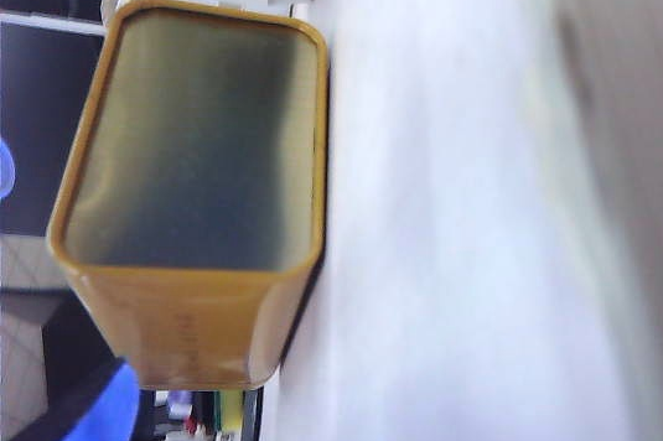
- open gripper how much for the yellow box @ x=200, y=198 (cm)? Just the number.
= 6
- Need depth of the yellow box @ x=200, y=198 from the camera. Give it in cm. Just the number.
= 13
